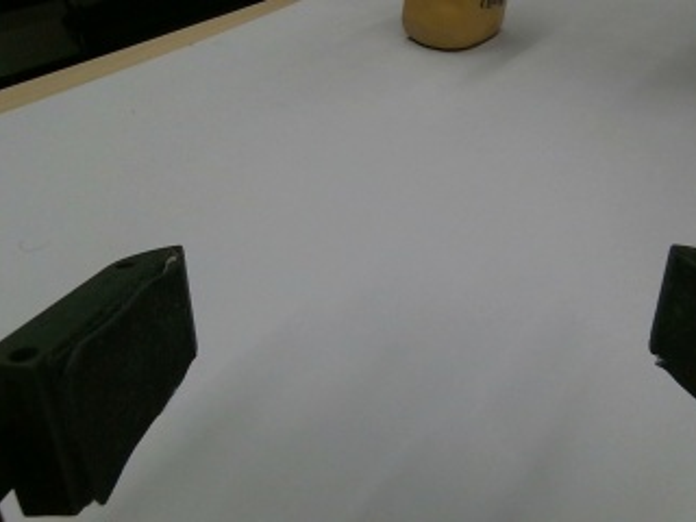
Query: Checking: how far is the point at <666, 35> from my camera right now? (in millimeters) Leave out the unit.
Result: 352
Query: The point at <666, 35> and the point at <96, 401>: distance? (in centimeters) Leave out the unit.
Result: 45.1
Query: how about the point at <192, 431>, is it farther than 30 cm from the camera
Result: no
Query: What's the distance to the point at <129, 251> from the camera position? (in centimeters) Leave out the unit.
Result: 21.5
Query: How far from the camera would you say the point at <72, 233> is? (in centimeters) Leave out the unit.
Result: 22.6
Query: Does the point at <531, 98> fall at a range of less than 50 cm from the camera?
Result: yes
